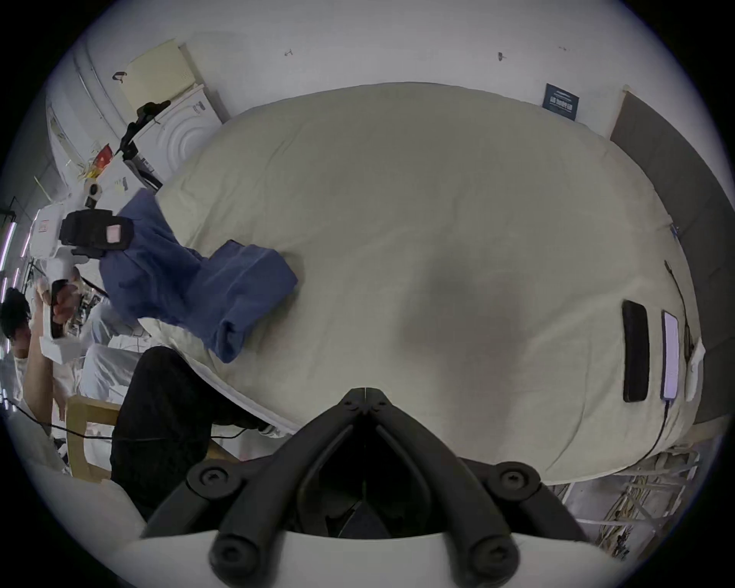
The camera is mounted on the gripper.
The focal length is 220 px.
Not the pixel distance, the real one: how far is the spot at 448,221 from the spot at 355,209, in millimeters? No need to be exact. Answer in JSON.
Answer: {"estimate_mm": 134}
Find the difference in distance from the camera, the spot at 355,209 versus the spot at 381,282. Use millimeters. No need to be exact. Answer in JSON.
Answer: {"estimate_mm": 51}
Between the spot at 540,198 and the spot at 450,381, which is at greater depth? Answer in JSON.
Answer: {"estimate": "spot at 540,198"}
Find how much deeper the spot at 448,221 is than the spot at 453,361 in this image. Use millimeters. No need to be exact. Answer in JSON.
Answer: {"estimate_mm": 64}
